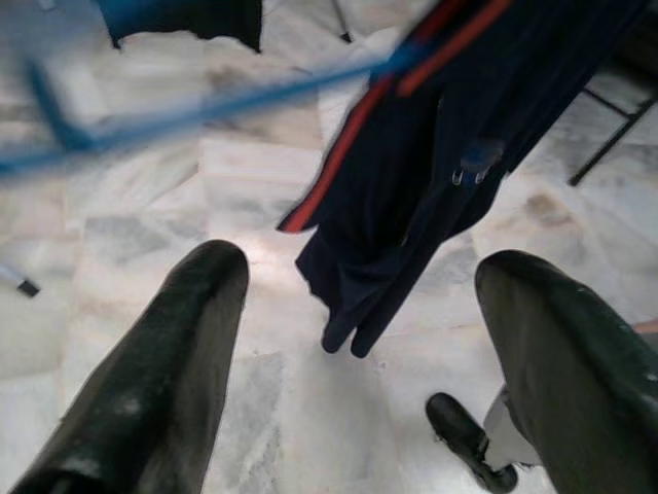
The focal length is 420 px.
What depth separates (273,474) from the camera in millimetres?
723

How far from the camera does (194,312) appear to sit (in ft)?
0.231

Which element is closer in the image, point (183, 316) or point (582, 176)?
point (183, 316)

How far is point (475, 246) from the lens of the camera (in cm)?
97.3

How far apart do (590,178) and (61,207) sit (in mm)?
1336

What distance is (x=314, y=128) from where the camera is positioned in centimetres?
109.1

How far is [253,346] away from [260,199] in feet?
1.132

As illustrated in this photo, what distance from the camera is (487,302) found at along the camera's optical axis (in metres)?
0.099

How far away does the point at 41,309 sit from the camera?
2.698ft

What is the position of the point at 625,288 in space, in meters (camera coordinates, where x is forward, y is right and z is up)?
(0.966, 0.687, -0.097)

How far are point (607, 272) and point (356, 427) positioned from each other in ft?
2.307

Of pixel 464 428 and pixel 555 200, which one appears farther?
pixel 555 200

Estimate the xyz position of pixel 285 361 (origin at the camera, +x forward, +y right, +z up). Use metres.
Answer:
(0.822, -0.094, -0.226)

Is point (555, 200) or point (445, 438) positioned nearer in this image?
point (445, 438)

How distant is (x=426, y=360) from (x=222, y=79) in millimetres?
909

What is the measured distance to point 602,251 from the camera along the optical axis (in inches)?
39.69

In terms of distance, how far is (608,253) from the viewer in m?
1.006
